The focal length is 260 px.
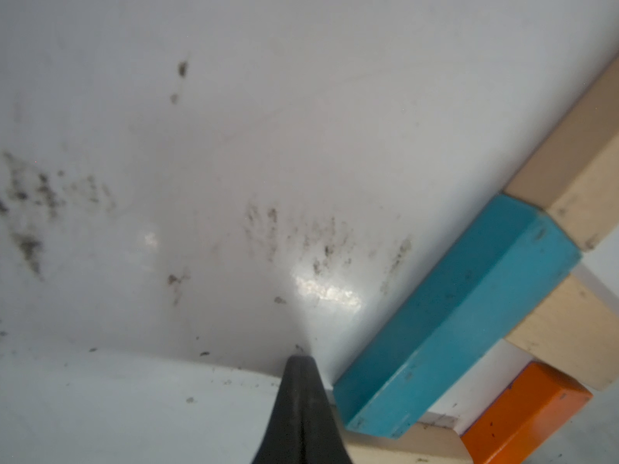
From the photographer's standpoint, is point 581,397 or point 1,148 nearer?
point 1,148

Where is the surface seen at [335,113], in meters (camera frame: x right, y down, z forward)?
(0.006, -0.026, 0.061)

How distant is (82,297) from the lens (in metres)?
0.067

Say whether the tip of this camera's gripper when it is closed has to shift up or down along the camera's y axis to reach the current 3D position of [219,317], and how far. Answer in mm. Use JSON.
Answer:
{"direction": "up", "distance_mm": 24}

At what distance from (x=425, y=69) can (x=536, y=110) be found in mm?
37

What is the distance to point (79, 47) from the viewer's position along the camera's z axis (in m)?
0.046

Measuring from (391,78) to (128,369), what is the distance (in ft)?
0.354

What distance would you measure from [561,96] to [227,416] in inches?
5.69

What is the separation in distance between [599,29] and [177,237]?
0.117m

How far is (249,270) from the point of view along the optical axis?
0.075m

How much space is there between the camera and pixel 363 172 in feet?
0.228

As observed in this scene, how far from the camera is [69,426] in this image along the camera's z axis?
0.085 m

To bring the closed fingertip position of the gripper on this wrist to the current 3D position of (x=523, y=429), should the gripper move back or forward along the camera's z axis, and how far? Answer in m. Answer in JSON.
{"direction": "forward", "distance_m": 0.035}

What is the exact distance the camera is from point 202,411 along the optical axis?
0.316 ft

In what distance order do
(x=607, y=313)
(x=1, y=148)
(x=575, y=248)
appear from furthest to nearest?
(x=607, y=313) > (x=575, y=248) > (x=1, y=148)

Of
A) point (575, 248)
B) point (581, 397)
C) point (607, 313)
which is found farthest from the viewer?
point (581, 397)

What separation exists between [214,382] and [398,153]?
92mm

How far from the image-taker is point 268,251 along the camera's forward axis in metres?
0.074

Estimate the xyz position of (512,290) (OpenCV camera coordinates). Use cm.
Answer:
(6.1, 1.6, 8.1)

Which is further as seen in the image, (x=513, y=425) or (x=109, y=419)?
(x=513, y=425)

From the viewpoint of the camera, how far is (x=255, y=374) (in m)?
0.094

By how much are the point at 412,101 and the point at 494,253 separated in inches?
1.83

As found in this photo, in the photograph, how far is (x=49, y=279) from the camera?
0.063 m

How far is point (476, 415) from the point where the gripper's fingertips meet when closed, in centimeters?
11.2

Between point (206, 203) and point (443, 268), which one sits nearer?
point (206, 203)

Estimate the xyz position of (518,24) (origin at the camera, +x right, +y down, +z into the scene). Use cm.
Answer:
(4.9, -4.6, 6.2)

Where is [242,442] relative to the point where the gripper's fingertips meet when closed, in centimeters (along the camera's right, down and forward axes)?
(-2.5, 3.4, 1.3)
